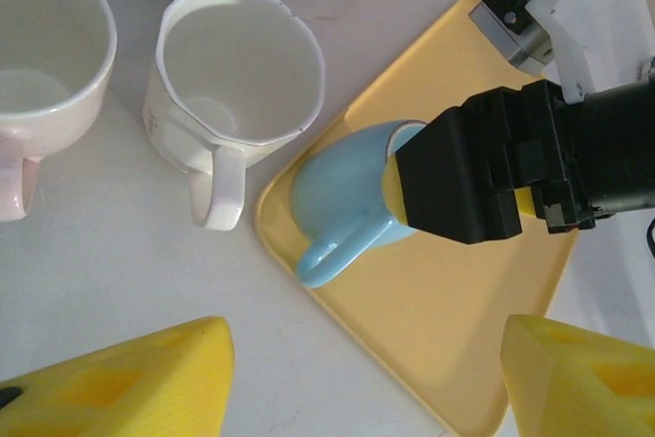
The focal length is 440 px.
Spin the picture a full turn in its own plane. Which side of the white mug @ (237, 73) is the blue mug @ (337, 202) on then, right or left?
Right.

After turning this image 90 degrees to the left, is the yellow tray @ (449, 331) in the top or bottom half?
Top.

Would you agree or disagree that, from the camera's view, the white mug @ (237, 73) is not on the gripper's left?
Disagree.

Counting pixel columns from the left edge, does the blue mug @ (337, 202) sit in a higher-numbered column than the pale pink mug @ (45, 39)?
Yes.

